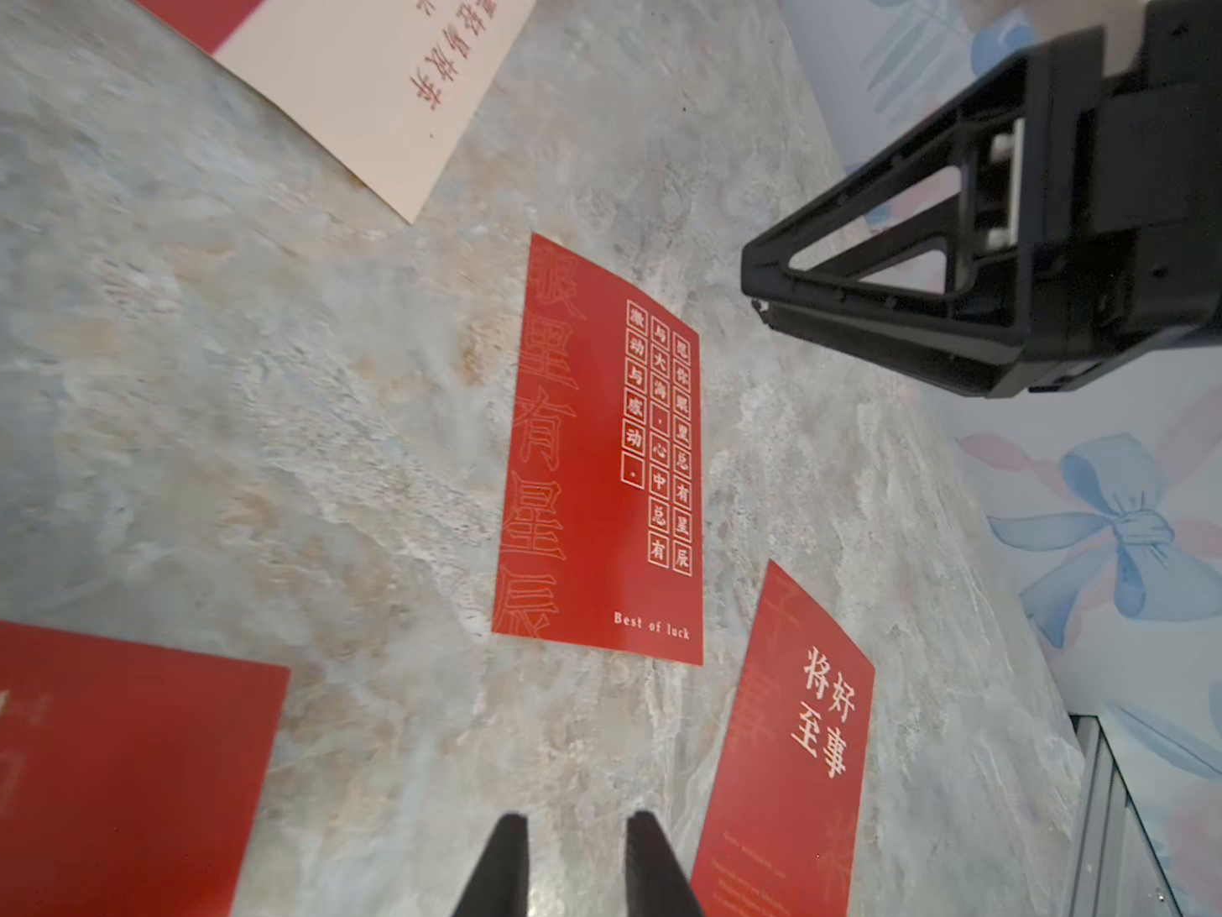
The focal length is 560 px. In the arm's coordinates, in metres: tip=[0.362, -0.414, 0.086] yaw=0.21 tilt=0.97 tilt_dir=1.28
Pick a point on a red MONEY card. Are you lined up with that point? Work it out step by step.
Red MONEY card: at (599, 572)
Spot straight below the gripper: (430, 794)
Gap right in the picture ≈ 0.056 m
Gap up in the picture ≈ 0.064 m
Picture right, in the arm's axes = (cos(yaw), sin(yaw)) = (cos(0.21), sin(0.21)) = (0.978, 0.208)
Picture up, in the arm's axes = (-sin(yaw), cos(yaw)) = (-0.208, 0.978)
Move = gap right × picture right + gap up × picture up = 0.056 × (0.978, 0.208) + 0.064 × (-0.208, 0.978) = (0.041, 0.074) m
Target = tip + move = (0.362, -0.414) + (0.041, 0.074) = (0.403, -0.340) m
Length of the move = √(0.041² + 0.074²) = 0.085 m
Lined up (within 0.02 m)? 0.085 ≥ 0.02, so no
